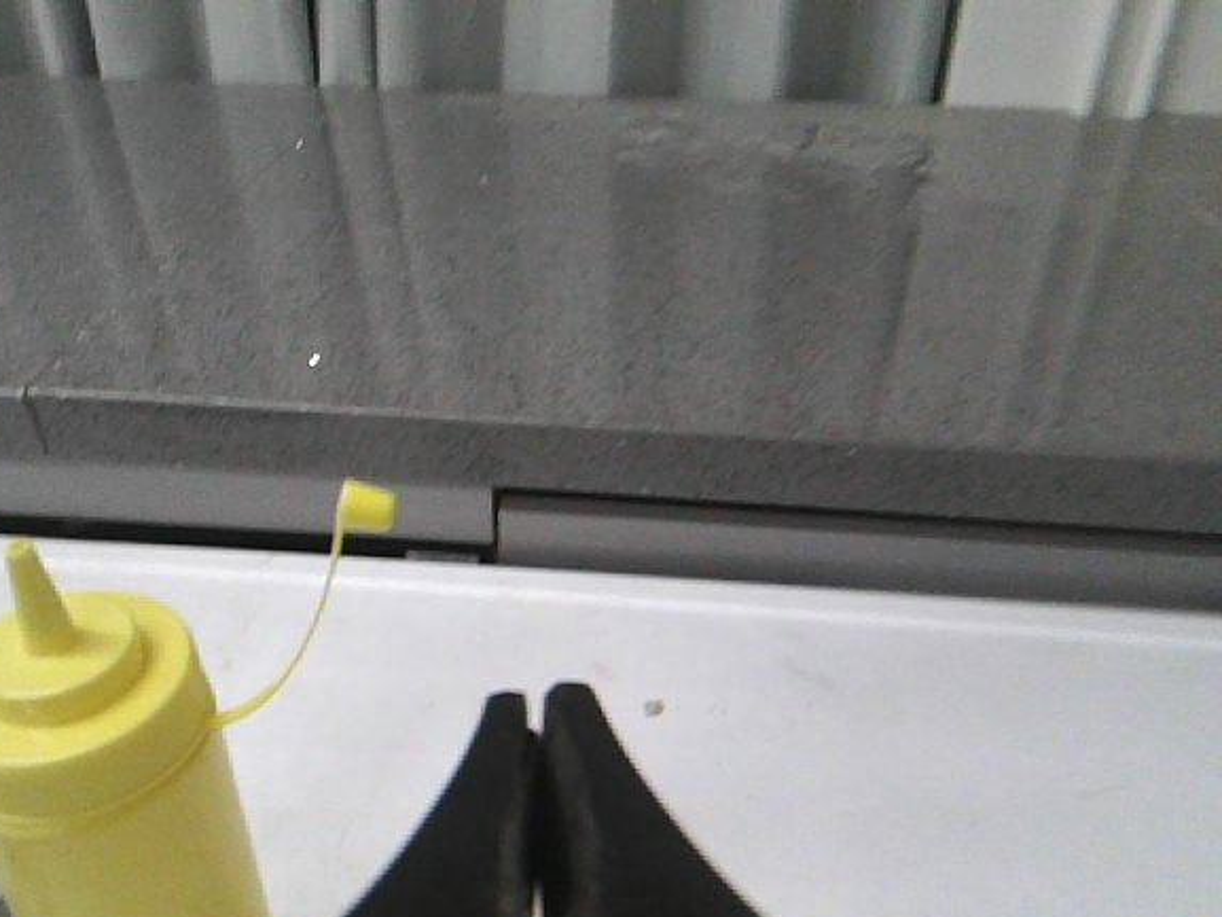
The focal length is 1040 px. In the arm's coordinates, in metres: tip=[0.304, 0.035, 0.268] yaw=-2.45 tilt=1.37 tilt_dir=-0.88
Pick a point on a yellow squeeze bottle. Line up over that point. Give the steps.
Yellow squeeze bottle: at (75, 729)
Where the gripper would land: below the picture
Gap right in the picture ≈ -0.108 m
Gap up in the picture ≈ 0.087 m
Picture right, in the arm's axes = (cos(yaw), sin(yaw)) = (cos(-2.45), sin(-2.45)) = (-0.770, -0.638)
Picture up, in the arm's axes = (-sin(yaw), cos(yaw)) = (0.638, -0.770)
Move = gap right × picture right + gap up × picture up = -0.108 × (-0.770, -0.638) + 0.087 × (0.638, -0.770) = (0.139, 0.002) m
Goal = tip + move = (0.304, 0.035) + (0.139, 0.002) = (0.443, 0.037) m
Length of the move = √(0.139² + 0.002²) = 0.139 m
Lined up before the move (within 0.02 m)? 0.139 ≥ 0.02, so no
